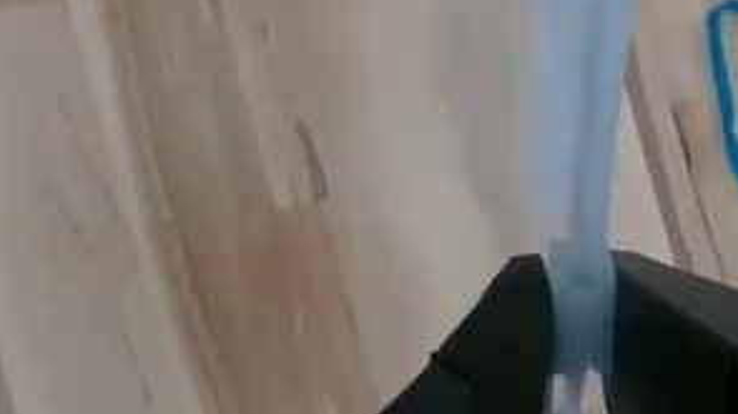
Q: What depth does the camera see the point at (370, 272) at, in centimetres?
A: 27.5
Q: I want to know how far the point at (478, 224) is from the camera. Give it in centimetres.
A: 28.2
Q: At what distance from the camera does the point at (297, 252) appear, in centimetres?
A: 27.1
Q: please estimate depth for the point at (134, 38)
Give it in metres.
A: 0.264
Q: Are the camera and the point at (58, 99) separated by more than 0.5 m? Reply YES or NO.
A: NO.
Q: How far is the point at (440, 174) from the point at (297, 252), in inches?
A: 2.1
